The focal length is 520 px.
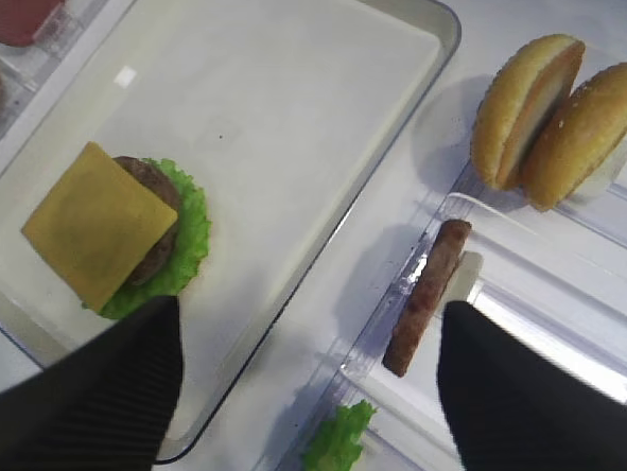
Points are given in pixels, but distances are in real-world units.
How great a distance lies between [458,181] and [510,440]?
0.290 meters

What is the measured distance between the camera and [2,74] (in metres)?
0.463

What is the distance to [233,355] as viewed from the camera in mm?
356

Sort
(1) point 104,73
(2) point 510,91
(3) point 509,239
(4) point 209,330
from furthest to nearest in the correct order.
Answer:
(1) point 104,73, (4) point 209,330, (3) point 509,239, (2) point 510,91

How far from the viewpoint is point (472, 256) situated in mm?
314

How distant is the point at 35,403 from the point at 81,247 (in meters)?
0.301

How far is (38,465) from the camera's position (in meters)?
0.062

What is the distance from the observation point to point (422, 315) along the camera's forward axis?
25.3cm

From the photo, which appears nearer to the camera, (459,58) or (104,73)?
(459,58)

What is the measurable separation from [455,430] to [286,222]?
27.4 cm

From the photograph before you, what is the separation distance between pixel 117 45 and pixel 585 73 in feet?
1.193

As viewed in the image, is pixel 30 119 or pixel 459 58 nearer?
pixel 459 58

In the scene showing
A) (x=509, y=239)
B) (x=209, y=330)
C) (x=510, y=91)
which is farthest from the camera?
(x=209, y=330)

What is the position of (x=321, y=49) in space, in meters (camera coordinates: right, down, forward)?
(0.007, -0.147, 0.405)

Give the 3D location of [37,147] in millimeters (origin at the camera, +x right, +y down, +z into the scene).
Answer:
(-219, -70, 415)

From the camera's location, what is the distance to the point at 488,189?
1.155 feet

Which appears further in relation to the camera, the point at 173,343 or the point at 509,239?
the point at 509,239

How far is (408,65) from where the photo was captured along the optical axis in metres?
0.387

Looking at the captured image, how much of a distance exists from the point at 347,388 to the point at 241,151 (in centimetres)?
19.1

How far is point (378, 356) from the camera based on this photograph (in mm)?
344

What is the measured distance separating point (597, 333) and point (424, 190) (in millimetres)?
139

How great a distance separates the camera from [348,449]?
0.931ft

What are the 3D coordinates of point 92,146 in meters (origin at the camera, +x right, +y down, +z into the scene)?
(-0.154, -0.062, 0.363)
